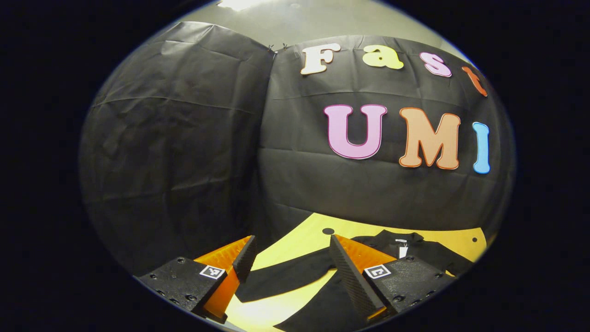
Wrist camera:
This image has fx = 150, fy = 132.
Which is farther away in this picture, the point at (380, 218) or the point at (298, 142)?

the point at (298, 142)

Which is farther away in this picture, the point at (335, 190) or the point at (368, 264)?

the point at (335, 190)

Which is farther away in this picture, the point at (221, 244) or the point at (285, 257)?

the point at (221, 244)

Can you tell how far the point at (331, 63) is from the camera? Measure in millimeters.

617 mm

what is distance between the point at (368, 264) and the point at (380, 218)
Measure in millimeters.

665 mm

